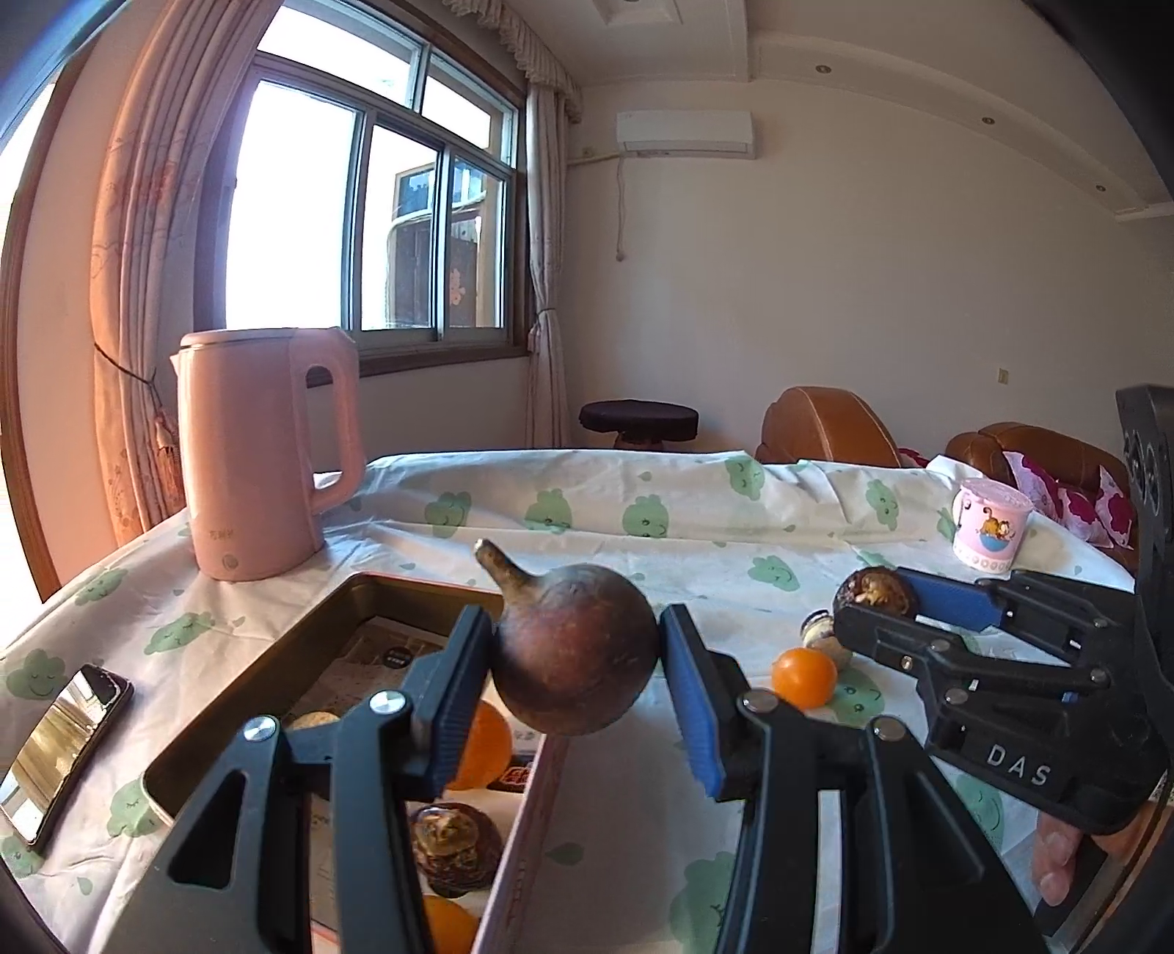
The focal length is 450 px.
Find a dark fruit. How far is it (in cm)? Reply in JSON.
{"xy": [577, 647], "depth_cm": 10.0}
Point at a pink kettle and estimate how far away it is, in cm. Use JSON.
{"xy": [254, 505], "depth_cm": 31.2}
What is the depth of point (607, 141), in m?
2.062
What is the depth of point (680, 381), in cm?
247.0
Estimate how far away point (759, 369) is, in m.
2.306
